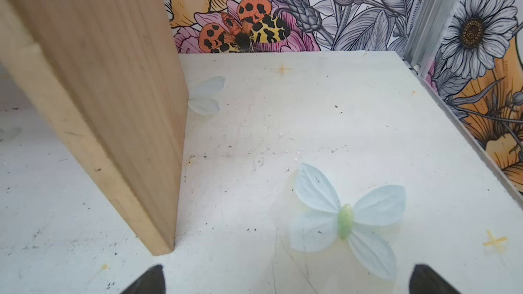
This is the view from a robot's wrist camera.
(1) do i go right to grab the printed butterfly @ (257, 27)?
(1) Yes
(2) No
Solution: 2
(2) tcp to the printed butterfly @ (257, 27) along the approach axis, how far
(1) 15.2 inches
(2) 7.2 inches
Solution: 1
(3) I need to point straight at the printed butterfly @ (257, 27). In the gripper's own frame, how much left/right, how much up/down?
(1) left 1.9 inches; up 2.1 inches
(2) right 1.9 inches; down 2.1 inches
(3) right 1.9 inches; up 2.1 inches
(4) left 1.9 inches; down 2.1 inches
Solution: 1
